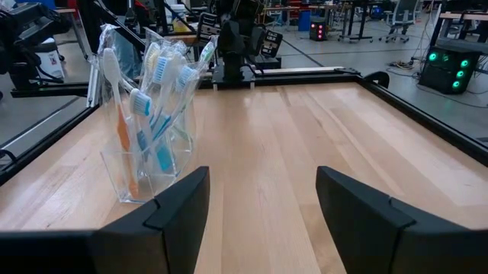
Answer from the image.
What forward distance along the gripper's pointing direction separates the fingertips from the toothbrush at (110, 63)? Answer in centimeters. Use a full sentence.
The remaining forward travel before the fingers are even with the toothbrush at (110, 63) is 14.1 cm.
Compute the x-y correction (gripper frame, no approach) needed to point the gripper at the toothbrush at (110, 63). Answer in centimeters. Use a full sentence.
The in-plane displacement between the gripper axis and the toothbrush at (110, 63) amounts to 13.4 cm left and 3.8 cm up.
